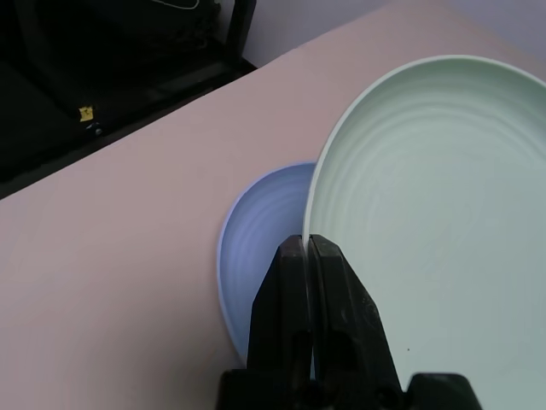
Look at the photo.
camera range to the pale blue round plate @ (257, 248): 22.6 cm
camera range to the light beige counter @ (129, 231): 21.2 cm
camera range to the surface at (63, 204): 20.9 cm
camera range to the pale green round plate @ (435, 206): 17.0 cm
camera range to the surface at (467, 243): 17.0 cm
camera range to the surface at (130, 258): 20.2 cm
